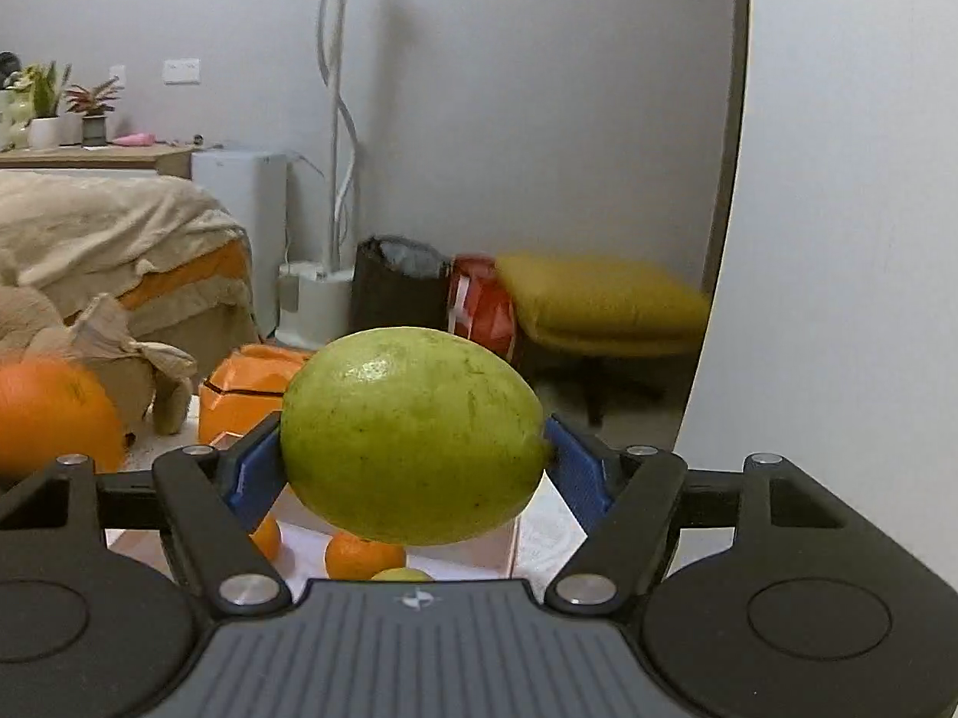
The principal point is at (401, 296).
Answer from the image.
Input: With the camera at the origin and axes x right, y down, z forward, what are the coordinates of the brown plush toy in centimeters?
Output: (-35.3, 3.0, 40.3)
